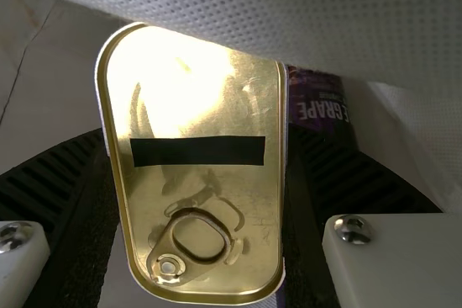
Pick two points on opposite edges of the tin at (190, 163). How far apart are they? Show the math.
Real size ≈ 5.2 cm
Edges: (112, 162), (284, 165)
Apparent size = sqrt((284 - 112)^2 + (165 - 162)^2) = 172 px
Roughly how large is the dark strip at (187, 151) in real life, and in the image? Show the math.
Real size ≈ 3.9 cm
Edges: (133, 152), (264, 150)
Apparent size = sqrt((264 - 133)^2 + (152 - 150)^2) = 131 px
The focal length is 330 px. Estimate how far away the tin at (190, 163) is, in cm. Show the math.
Distance = focal length * real size / apparent size = 330 * 5.2 / 172 = 10.0 cm
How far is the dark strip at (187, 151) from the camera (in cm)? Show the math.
Distance = focal length * real size / apparent size = 330 * 3.9 / 131 = 9.8 cm
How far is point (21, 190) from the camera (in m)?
0.079
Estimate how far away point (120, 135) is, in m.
0.098
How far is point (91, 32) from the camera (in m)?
0.304
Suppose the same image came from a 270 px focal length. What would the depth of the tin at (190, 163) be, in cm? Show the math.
Distance = focal length * real size / apparent size = 270 * 5.2 / 172 = 8.2 cm
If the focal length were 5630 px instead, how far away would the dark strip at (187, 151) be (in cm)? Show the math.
Distance = focal length * real size / apparent size = 5630 * 3.9 / 131 = 167.6 cm
